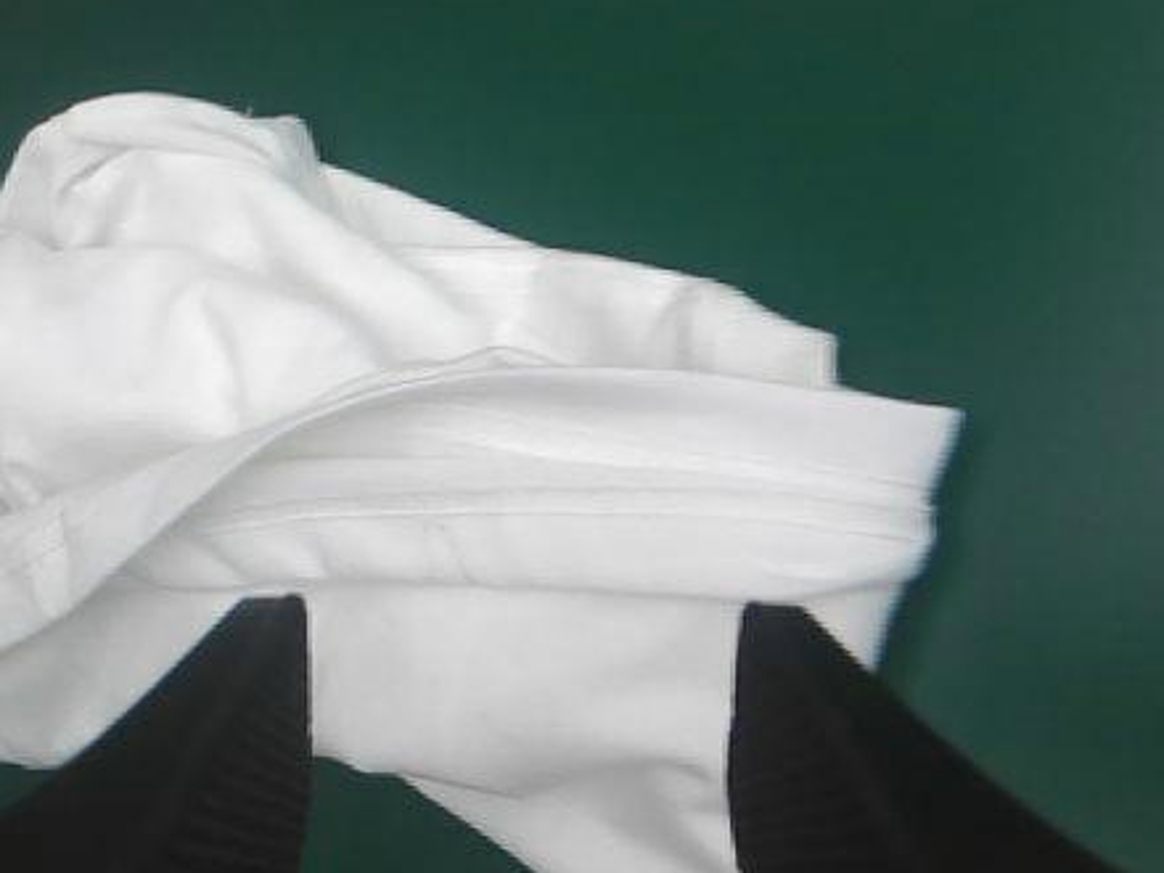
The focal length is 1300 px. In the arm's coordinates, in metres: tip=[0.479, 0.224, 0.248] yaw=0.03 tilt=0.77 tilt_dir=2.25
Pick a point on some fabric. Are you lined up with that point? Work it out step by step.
Fabric: at (210, 369)
Spot straight below the gripper: (908, 680)
Error right in the image: about -0.144 m
Error up in the image: about 0.065 m
Image right, in the arm's axes = (cos(yaw), sin(yaw)) = (cos(0.03), sin(0.03)) = (1.000, 0.030)
Image up, in the arm's axes = (-sin(yaw), cos(yaw)) = (-0.030, 1.000)
Move = error right * image right + error up * image up = -0.144 * (1.000, 0.030) + 0.065 * (-0.030, 1.000) = (-0.146, 0.061) m
Target = tip + move = (0.479, 0.224) + (-0.146, 0.061) = (0.333, 0.285) m
Distance to move = sqrt((-0.146)^2 + 0.061^2) = 0.158 m
Lined up (within 0.02 m)? 0.158 >= 0.02, so no
